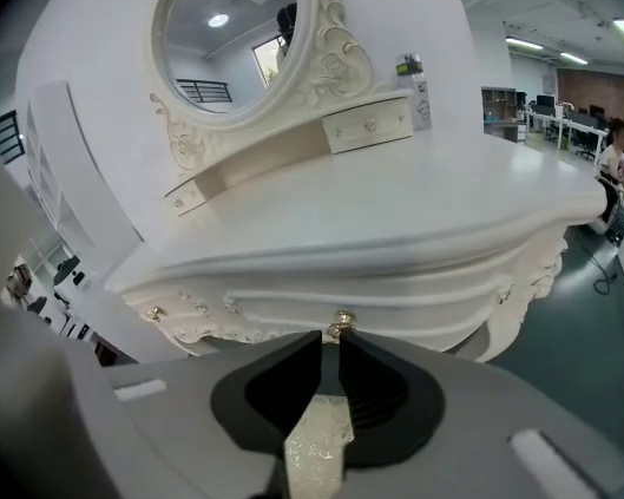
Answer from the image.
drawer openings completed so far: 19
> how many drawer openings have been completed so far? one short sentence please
19 drawer openings have been completed so far.
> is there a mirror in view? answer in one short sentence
yes, there's a mirror in a white carved frame.
> How much farther off is the spot at (x=198, y=231) than the drawer located at (x=362, y=291), in m?
0.14 m
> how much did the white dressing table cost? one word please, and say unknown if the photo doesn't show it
unknown
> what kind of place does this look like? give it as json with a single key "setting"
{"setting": "office"}
